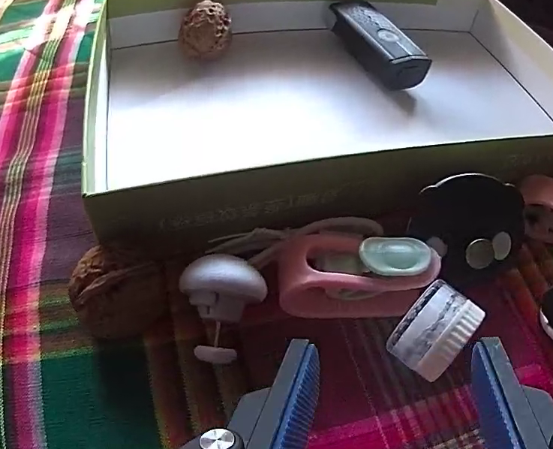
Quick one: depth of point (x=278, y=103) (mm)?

210

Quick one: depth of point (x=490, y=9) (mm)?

257

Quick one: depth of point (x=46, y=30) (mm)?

253

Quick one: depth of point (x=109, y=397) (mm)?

125

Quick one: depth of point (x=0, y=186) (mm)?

172

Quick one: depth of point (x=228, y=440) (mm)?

80

